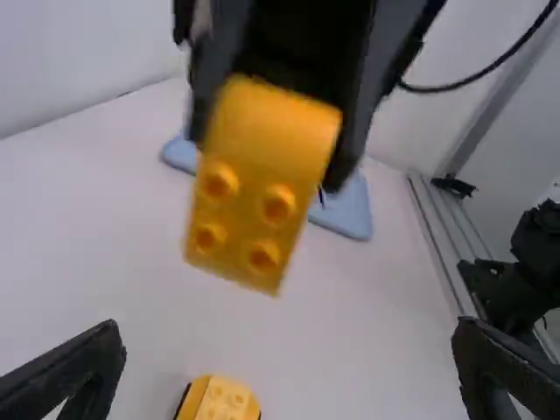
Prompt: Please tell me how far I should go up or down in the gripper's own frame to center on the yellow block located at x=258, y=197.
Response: 0.038m up.

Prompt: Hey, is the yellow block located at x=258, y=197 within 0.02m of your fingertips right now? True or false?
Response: False.

